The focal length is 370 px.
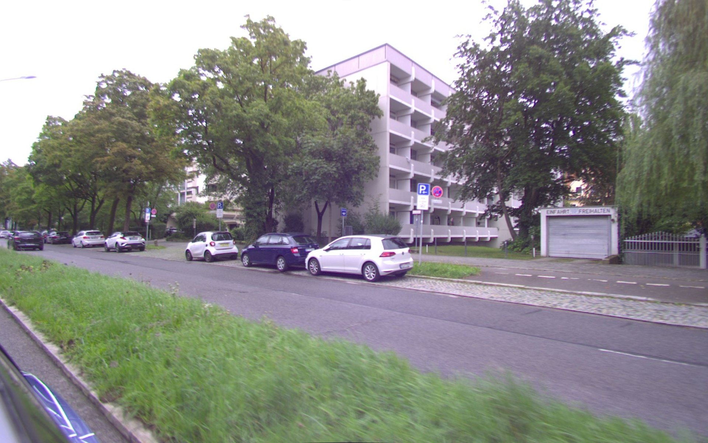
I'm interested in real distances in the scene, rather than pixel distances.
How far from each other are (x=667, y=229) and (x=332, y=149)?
1900 centimetres

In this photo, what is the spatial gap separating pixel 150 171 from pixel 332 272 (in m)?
25.5

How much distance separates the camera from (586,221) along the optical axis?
19.4m

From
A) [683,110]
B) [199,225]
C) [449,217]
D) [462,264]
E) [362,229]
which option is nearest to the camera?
[683,110]

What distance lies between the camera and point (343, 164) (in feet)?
52.7

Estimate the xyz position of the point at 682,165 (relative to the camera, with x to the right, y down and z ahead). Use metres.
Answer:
(11.36, -1.81, 12.51)

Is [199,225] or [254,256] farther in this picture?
[199,225]

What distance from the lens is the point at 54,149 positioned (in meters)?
34.0

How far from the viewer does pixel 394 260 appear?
11.4 metres

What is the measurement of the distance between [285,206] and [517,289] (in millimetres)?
22923

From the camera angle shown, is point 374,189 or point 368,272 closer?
point 368,272

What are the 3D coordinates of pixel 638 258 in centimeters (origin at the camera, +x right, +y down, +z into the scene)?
(1408, 180, 1786)

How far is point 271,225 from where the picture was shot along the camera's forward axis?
3390cm

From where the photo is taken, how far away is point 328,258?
41.8 ft

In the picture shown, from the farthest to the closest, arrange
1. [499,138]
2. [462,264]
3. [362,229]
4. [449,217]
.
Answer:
[449,217] → [362,229] → [499,138] → [462,264]

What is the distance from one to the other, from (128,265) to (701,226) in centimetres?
3423

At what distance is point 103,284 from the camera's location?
7198 mm

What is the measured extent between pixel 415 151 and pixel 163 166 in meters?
22.6

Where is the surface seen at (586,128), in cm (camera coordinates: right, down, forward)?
(1394, -521, 2156)

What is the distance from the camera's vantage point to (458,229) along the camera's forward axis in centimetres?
3684

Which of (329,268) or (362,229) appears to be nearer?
(329,268)

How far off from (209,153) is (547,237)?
1871 cm

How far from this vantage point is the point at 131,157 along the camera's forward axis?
105ft
